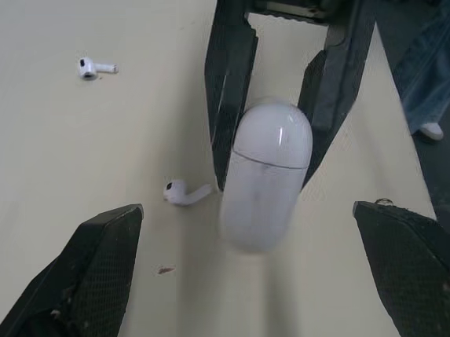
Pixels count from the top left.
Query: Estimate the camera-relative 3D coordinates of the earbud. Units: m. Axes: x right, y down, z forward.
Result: (-0.035, 0.002, 0.200)
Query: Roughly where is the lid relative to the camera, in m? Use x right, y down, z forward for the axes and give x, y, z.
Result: (0.012, -0.014, 0.078)
